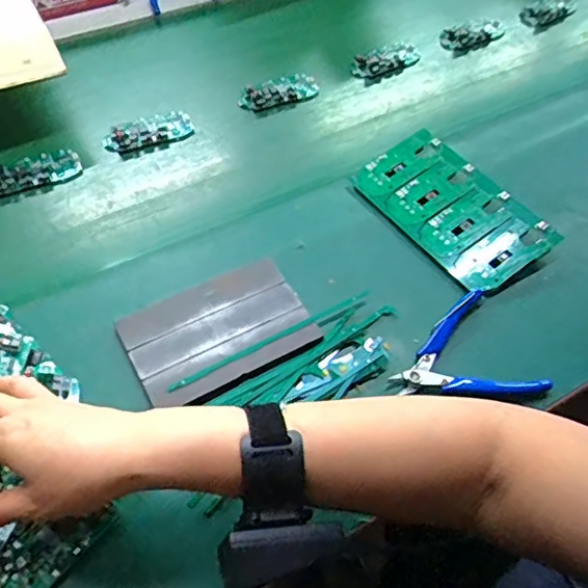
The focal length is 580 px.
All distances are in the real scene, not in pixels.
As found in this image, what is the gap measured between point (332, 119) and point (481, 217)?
22.5 cm

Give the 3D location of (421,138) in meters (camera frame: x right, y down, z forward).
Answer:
(0.135, -0.165, 0.618)

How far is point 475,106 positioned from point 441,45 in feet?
0.435

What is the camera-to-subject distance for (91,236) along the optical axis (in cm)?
56.6

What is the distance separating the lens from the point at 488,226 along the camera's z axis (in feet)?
1.811

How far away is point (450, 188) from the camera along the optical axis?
0.592 m

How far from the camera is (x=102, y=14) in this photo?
2.609 ft

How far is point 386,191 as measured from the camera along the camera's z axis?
594mm

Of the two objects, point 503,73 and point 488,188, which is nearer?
point 488,188

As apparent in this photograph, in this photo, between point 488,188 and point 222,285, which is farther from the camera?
point 488,188

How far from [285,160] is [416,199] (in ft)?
0.502

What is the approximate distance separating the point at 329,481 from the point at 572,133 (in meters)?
0.525

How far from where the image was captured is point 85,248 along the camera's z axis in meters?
0.560

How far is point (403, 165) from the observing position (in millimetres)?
611

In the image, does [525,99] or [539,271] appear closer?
[539,271]

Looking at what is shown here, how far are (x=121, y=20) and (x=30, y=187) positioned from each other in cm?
33.1

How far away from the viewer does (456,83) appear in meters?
0.743

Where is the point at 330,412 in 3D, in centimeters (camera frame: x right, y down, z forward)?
(2.2, 7.2, 35.3)

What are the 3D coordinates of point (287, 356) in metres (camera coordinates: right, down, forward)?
(-0.006, 0.052, 0.480)

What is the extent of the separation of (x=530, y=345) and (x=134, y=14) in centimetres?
66.8

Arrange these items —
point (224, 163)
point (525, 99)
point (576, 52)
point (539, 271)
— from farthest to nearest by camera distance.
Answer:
point (576, 52), point (525, 99), point (224, 163), point (539, 271)

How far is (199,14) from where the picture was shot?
79.4cm

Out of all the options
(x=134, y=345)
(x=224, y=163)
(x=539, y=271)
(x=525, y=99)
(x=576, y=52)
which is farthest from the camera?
(x=576, y=52)
